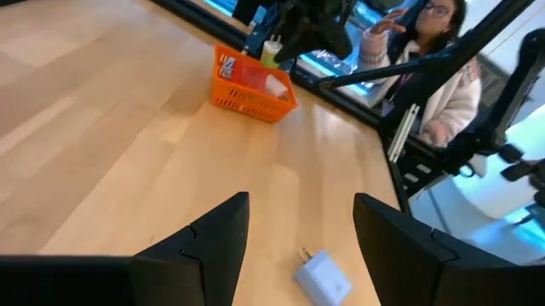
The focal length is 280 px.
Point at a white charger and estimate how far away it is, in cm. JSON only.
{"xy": [322, 274], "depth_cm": 32.1}
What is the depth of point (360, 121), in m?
0.75
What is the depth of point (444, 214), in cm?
266.8
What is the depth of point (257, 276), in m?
0.31
